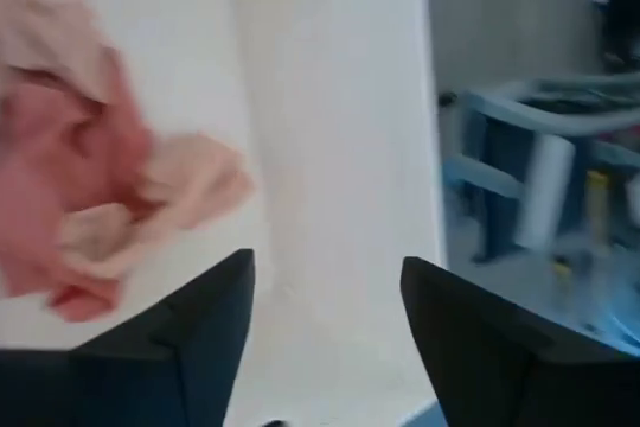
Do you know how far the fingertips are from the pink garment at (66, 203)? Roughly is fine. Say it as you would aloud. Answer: twenty-seven centimetres
